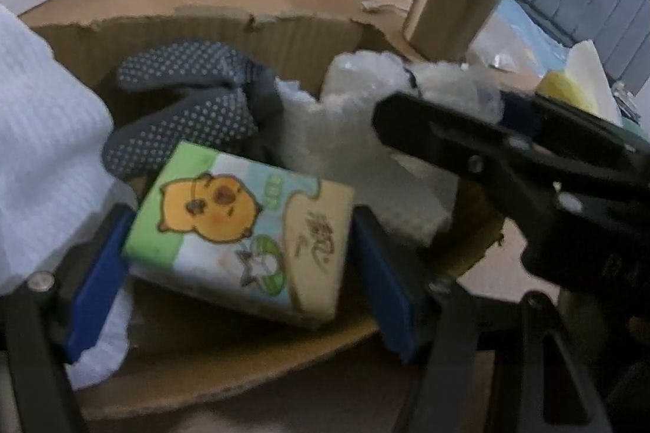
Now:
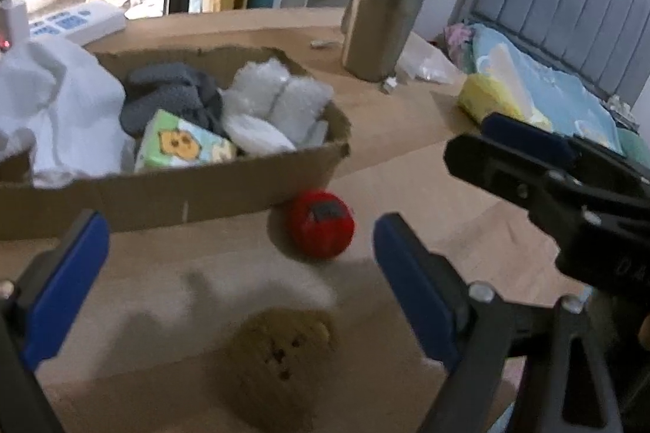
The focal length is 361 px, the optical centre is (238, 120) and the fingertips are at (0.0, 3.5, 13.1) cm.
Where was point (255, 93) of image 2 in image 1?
[366, 101]
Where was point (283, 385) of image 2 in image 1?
out of view
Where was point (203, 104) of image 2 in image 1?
[257, 125]
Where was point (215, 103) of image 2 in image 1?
[275, 122]
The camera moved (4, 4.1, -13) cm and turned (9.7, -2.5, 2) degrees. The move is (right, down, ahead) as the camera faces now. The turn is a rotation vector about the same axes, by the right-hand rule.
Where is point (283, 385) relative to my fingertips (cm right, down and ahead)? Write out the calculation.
Same point in image 1: out of view, so can't triangulate
Depth by eye ~ 14.0 cm
Right of the camera ~ 2.2 cm
Down from the camera ~ 13.0 cm
Offset = (right, down, depth) - fingertips = (2.2, 13.0, 14.0) - (0.0, 3.5, 13.1) = (2.2, 9.5, 0.9) cm
Would closing now pinch that exact spot? no
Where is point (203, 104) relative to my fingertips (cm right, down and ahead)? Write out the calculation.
Same point in image 1: (257, 125)
Lens distortion: small
With the camera's turn undone = (257, 125) rotated by (-9.7, 2.5, -2) degrees = (275, 186)
Parallax in y = 186 - 104 = 82 px
Pixels from centre = 186 - 120 = 66 px
Depth = (focal length * move down - pixels from centre * move ahead) / parallax = (361 * 4.1 - 66 * (-13)) / 82 = (1480.1 - (-858)) / 82 = 2338.1 / 82 = 28.5 cm
Right of the camera = (x - centre x) * depth / focal length = (203 - 238) * 28.5 / 361 = -2.8 cm
Down from the camera = (y - centre y) * depth / focal length = (104 - 120) * 28.5 / 361 = -1.3 cm
Offset = (right, down, depth) - fingertips = (-2.8, -1.3, 28.5) - (0.0, 3.5, 13.1) = (-2.8, -4.8, 15.4) cm
Would closing now pinch that exact spot? no
